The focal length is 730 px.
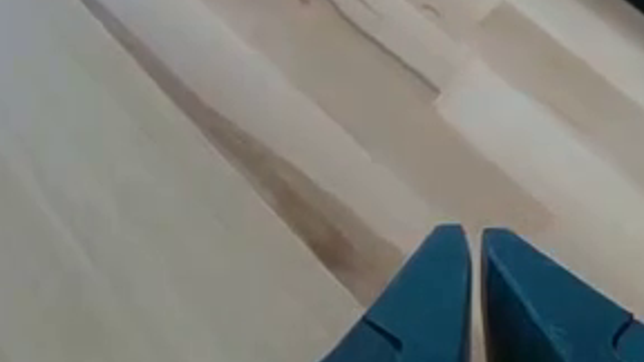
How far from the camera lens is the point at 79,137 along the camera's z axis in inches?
10.73

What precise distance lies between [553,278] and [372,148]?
341 mm

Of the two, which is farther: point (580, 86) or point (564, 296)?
point (580, 86)

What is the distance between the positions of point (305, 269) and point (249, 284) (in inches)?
0.74

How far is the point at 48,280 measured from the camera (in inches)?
10.07

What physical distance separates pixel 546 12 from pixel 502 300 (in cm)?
39.5

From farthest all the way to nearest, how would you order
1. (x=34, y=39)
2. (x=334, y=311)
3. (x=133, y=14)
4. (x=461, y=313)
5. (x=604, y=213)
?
(x=133, y=14), (x=604, y=213), (x=34, y=39), (x=334, y=311), (x=461, y=313)

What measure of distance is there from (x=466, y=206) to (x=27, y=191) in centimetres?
22.8

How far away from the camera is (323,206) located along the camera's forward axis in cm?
41.6

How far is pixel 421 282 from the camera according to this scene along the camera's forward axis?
0.086m

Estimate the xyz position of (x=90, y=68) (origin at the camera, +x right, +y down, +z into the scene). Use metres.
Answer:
(-0.084, -0.042, 0.282)

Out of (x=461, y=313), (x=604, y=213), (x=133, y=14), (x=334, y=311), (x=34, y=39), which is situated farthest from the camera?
(x=133, y=14)

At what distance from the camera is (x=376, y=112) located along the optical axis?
433 millimetres

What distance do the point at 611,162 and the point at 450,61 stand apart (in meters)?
0.113

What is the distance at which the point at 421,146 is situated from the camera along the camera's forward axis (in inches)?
16.63

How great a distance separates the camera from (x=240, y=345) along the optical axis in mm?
241

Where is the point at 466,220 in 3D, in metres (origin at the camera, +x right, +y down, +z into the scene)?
(0.081, 0.022, 0.404)

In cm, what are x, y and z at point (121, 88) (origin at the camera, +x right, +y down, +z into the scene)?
(-7.2, -3.4, 27.8)

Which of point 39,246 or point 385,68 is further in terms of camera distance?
point 385,68

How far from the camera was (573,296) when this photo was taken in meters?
0.080

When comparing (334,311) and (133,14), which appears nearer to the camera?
(334,311)

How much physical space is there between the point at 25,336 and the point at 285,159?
0.203 meters

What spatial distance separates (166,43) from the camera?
1.525 feet
